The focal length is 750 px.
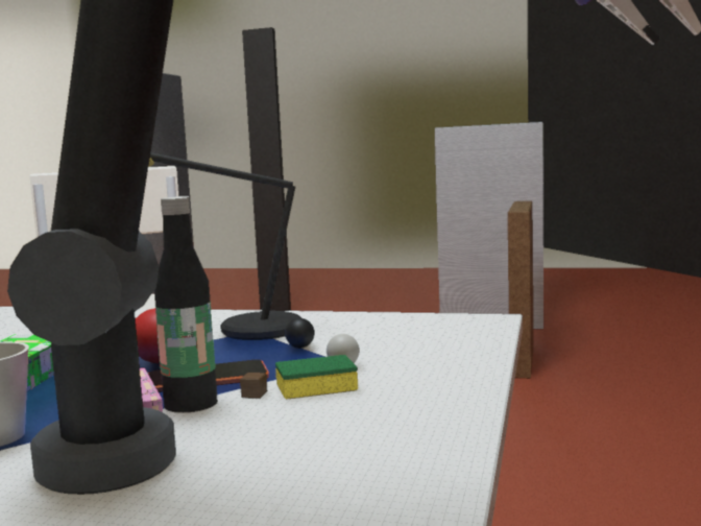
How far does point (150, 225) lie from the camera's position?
228.4 cm

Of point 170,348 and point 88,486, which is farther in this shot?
point 170,348

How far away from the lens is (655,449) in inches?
84.53

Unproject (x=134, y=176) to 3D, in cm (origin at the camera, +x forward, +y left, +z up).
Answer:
(62.5, 18.1, 7.2)

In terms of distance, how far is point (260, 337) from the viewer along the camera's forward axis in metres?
1.105

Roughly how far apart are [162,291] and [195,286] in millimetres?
36

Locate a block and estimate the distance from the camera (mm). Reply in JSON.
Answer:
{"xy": [254, 385], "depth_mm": 848}

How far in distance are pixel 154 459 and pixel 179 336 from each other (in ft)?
0.576

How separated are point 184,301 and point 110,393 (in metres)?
0.171

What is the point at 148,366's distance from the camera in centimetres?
99.5

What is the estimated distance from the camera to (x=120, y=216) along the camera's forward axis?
0.623 metres

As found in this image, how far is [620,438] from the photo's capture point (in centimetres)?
223.0

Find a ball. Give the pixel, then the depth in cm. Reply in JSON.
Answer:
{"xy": [299, 333], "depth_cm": 103.4}

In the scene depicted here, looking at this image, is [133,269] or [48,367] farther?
[48,367]

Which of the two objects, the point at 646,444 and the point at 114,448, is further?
the point at 646,444

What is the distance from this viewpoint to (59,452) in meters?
0.627

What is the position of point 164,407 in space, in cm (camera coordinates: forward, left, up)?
(82.8, 20.6, -16.0)

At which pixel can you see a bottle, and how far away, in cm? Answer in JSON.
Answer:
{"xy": [184, 316], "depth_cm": 79.6}

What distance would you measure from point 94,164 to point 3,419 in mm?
298

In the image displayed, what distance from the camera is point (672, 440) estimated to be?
2.201 metres
